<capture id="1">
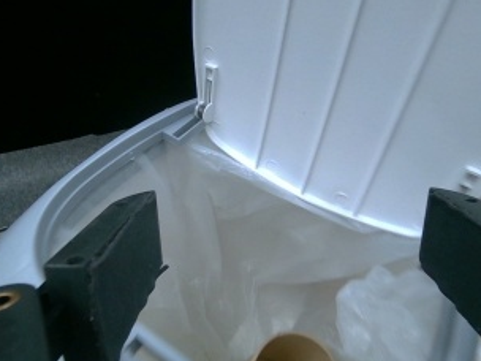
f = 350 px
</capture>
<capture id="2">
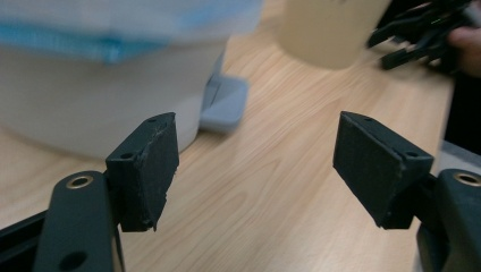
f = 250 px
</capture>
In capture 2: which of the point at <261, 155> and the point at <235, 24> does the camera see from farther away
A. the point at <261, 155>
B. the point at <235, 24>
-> A
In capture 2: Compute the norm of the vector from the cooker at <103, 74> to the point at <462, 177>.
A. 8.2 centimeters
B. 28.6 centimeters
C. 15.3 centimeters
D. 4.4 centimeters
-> C
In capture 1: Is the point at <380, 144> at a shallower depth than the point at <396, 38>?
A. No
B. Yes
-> A
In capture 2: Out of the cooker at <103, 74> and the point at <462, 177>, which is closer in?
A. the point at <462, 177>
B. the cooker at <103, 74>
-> A
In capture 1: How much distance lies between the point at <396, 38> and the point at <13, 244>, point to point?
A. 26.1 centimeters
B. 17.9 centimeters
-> B
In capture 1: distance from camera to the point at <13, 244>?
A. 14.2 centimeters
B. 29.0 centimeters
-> A
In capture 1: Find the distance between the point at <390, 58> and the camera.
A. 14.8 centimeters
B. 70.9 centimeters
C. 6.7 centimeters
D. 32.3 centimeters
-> A
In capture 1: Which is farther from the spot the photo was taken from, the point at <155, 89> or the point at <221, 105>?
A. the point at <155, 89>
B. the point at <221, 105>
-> A
